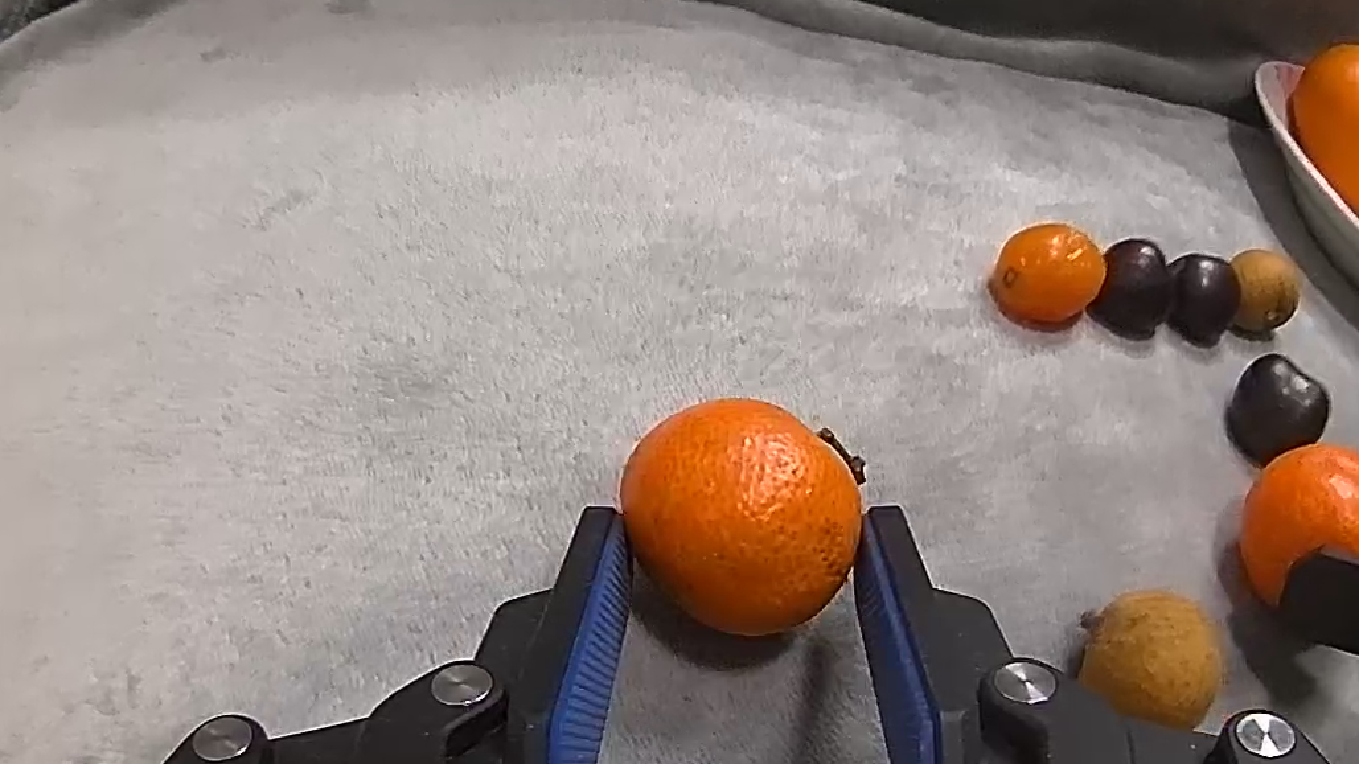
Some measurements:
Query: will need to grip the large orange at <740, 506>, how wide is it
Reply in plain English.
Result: Approximately 3.5 centimetres.
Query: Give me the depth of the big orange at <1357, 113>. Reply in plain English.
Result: About 25.1 centimetres.
